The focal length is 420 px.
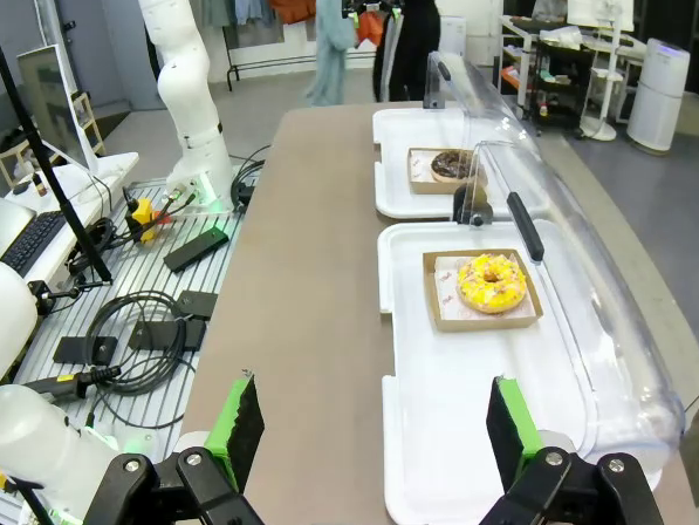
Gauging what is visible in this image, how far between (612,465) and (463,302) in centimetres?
48.4

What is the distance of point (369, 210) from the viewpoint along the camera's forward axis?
74.6cm

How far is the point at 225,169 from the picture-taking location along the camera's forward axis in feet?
3.46

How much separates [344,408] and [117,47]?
13.804 feet

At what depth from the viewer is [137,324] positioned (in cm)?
76.2

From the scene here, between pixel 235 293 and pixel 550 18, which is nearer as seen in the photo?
pixel 235 293

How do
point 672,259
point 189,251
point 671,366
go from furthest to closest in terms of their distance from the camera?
1. point 672,259
2. point 671,366
3. point 189,251

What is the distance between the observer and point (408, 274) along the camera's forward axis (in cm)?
60.3

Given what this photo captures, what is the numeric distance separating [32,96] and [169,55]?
575 millimetres

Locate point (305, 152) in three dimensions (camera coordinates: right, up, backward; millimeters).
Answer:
(-101, 247, -936)

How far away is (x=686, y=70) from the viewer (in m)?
2.17

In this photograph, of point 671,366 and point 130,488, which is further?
point 671,366

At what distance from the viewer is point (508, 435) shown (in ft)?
0.35

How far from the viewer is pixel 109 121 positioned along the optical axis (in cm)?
375.3

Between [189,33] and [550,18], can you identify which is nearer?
[189,33]

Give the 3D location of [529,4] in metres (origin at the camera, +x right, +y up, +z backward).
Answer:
(1.652, 2.397, -3.168)

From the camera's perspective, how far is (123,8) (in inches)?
118.32

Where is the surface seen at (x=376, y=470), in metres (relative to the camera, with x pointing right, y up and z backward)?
(0.028, -0.217, -0.408)

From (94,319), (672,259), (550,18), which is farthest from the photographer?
(550,18)

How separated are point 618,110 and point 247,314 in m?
3.60

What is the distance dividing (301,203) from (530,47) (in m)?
2.81

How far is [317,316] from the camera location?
1.881ft

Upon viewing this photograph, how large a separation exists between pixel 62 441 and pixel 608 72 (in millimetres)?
3493
